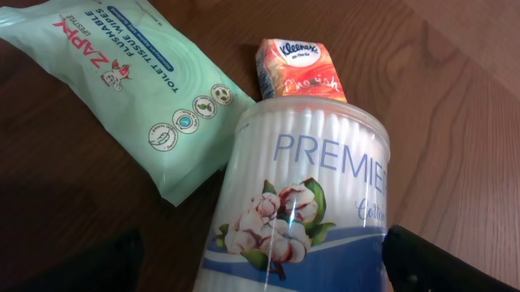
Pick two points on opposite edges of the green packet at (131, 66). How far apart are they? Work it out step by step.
Physical span ~ 6.8 cm
Edges: (90, 109), (171, 26)
Apparent span = sqrt((171 - 90)**2 + (109 - 26)**2) = 116 px
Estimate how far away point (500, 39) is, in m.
0.349
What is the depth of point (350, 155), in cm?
9.9
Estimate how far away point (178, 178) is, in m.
0.131
